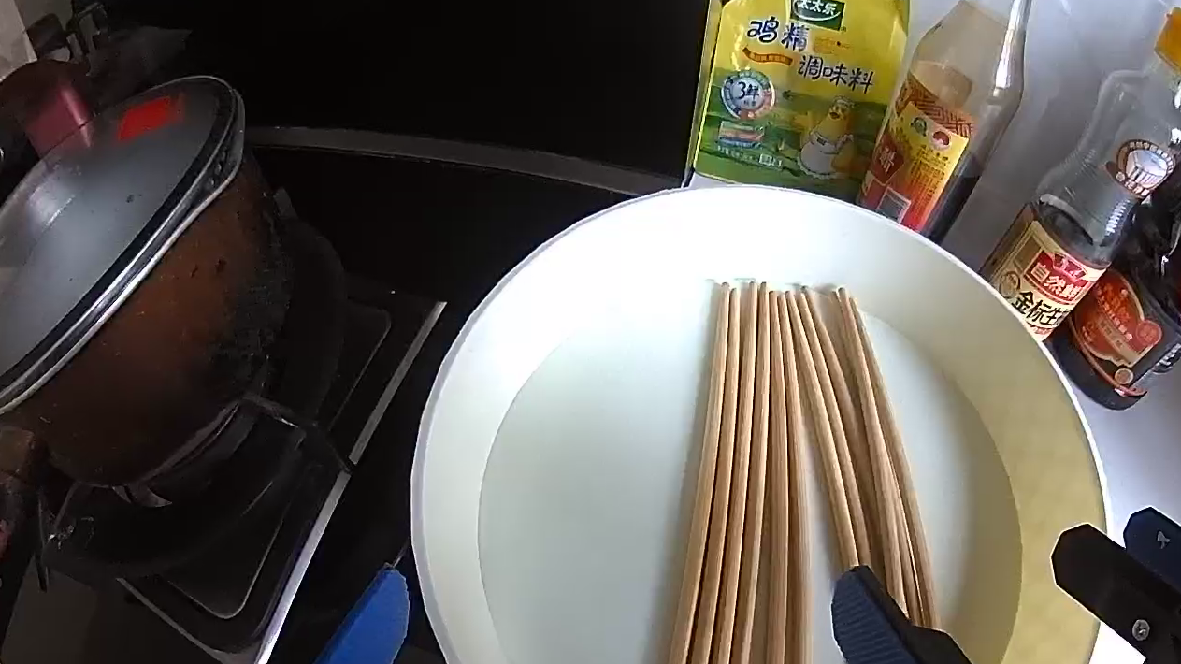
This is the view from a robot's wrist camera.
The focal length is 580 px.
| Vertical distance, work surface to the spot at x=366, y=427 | 0 mm |
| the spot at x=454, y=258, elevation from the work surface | 0 mm |
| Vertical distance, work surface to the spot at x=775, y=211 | 72 mm |
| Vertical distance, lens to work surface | 253 mm |
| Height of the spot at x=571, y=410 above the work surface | 27 mm |
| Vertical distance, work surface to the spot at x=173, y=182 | 161 mm |
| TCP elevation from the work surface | 123 mm |
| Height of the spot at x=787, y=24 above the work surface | 121 mm |
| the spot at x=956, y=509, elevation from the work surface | 24 mm |
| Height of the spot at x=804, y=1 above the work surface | 138 mm |
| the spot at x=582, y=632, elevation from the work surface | 26 mm |
